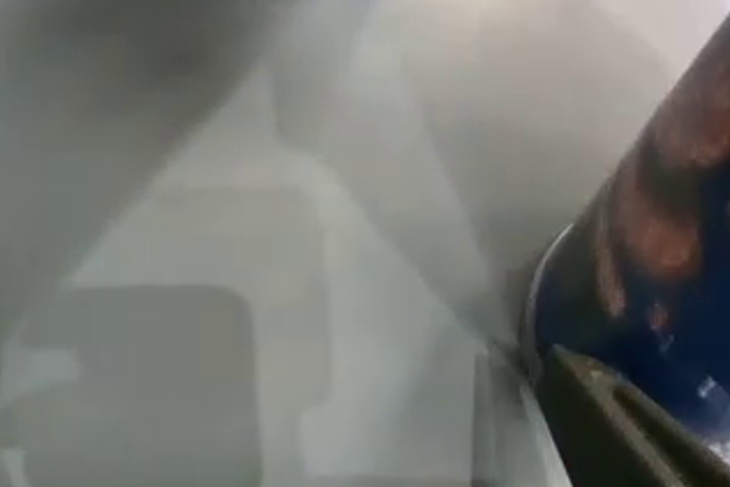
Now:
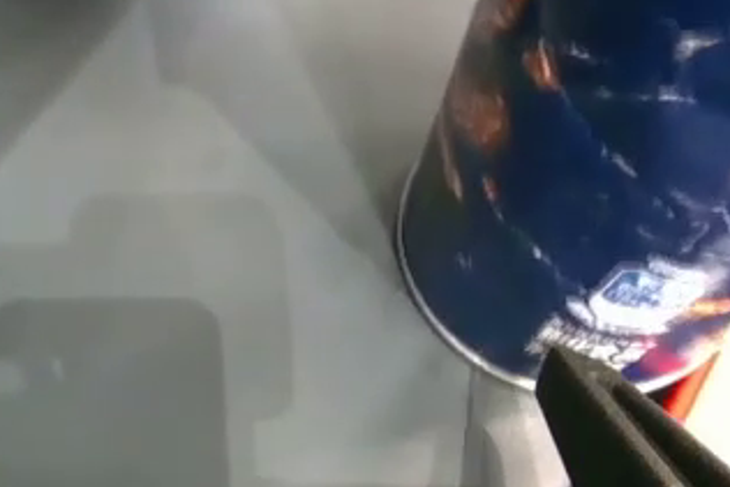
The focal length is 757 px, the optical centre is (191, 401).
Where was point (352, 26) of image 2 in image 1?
[482, 96]
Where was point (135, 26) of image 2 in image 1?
[254, 84]
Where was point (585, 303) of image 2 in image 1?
out of view
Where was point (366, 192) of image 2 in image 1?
[490, 275]
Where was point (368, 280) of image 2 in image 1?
[489, 369]
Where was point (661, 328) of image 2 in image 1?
out of view
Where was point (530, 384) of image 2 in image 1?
out of view
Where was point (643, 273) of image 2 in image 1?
out of view
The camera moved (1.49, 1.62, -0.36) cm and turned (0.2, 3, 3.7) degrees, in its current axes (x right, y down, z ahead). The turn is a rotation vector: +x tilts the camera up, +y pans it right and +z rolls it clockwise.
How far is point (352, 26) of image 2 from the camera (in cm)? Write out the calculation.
Match in image 1: (482, 96)
Lens distortion: small
Corrected for the turn = (482, 96) rotated by (-0.2, -3, -3.7) degrees = (417, 88)
Parallax in x = 417 - 352 = 65 px
Pixels from centre = 417 - 191 = 226 px
Depth = (focal length · move right - pixels from centre · move ahead) / parallax = (757 · 1.49 - 226 · (-0.36)) / 65 = (1127.93 - (-81.36)) / 65 = 1209.29 / 65 = 18.6 cm
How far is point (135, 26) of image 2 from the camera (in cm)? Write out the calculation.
Match in image 1: (254, 84)
Lens distortion: small
Corrected for the turn = (254, 84) rotated by (-0.2, -3, -3.7) degrees = (194, 86)
Parallax in y = 86 - 26 = 60 px
Pixels from centre = 86 - 401 = -315 px
Depth = (focal length · move down - pixels from centre · move ahead) / parallax = (757 · 1.62 - (-315) · (-0.36)) / 60 = (1226.34 - 113.4) / 60 = 1112.94 / 60 = 18.5 cm
